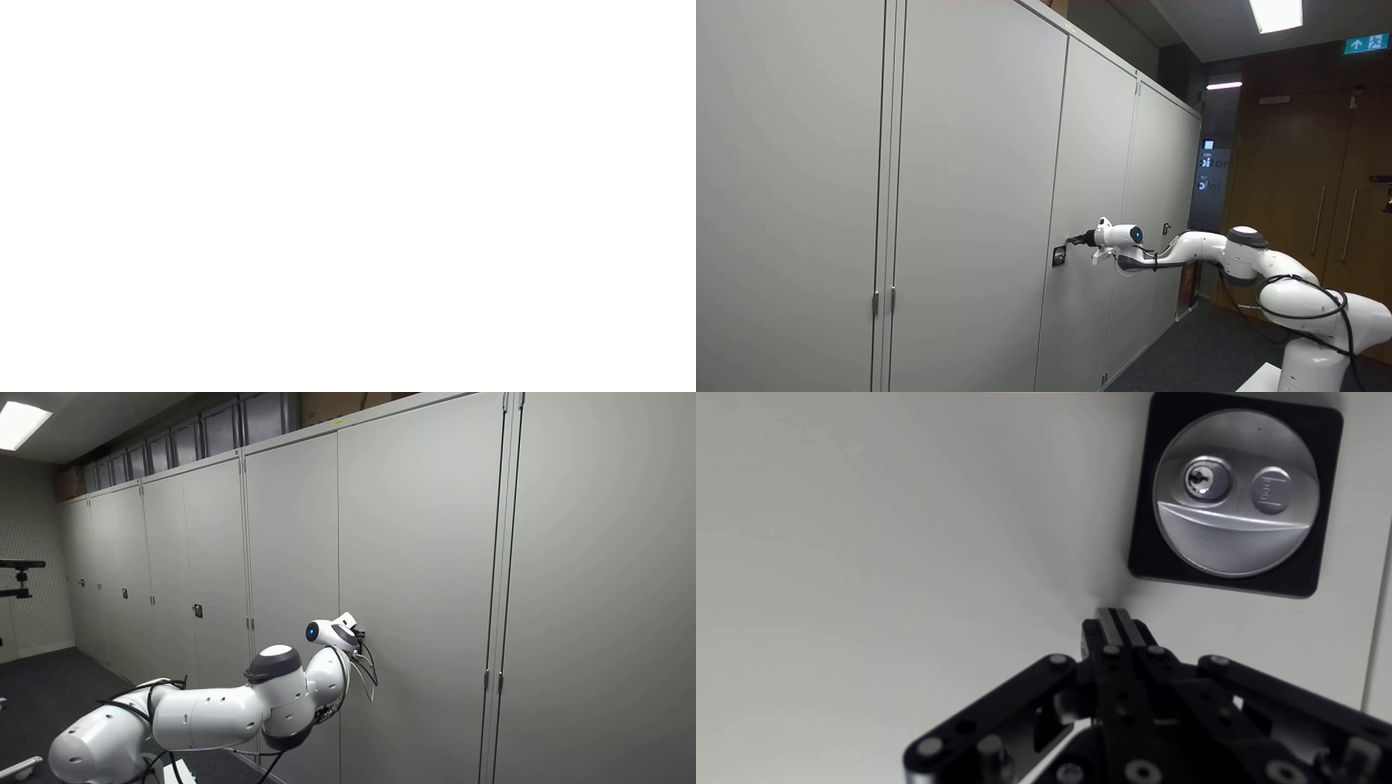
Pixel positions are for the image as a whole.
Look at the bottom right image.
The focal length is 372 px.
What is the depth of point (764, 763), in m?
0.20
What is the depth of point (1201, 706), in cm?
9.2
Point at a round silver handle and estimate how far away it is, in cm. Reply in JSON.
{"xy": [1234, 496], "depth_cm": 16.4}
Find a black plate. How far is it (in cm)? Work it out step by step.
Position in the image: (1299, 574)
Edges: (1140, 479), (1330, 506)
Size in the image = √((1330 - 1140)² + (506 - 479)²) = 192 px
True size ≈ 8.8 cm
Distance = focal length × true size / size in the image = 372 × 8.8 / 192 = 17.1 cm
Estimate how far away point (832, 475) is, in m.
0.18
